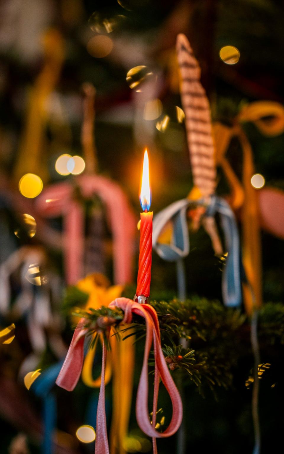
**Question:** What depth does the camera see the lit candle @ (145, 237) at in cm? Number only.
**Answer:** 39.5

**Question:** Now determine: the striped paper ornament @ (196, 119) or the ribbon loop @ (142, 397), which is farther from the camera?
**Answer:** striped paper ornament

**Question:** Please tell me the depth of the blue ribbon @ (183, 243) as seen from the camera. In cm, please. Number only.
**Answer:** 50.9

